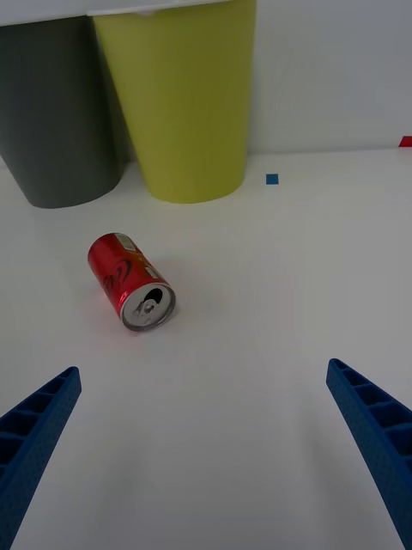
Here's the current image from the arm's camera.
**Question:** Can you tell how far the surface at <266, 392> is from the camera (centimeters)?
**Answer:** ~25 cm

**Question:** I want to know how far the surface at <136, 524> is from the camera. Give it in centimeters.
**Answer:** ~20 cm

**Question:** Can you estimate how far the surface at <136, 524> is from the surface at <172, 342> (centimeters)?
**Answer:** ~14 cm

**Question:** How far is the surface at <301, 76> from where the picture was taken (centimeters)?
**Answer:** ~53 cm

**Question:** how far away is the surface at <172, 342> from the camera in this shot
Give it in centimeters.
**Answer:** ~30 cm

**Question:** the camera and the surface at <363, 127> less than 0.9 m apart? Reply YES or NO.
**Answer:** YES

